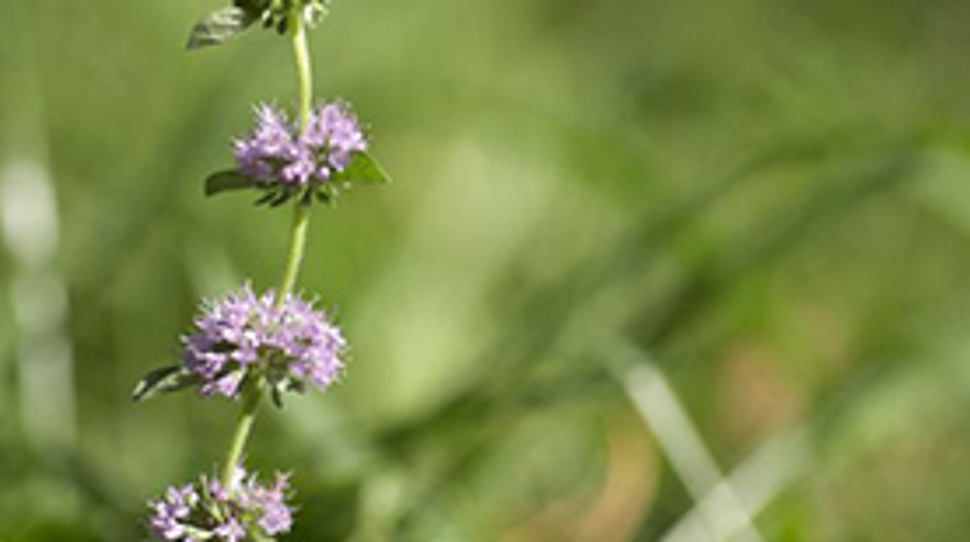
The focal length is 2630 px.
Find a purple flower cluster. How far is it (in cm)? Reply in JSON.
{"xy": [264, 344], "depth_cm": 21.8}
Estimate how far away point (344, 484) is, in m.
0.34
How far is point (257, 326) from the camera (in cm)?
21.9
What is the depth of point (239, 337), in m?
0.22
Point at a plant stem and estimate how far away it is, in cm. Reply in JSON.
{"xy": [302, 113], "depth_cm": 21.8}
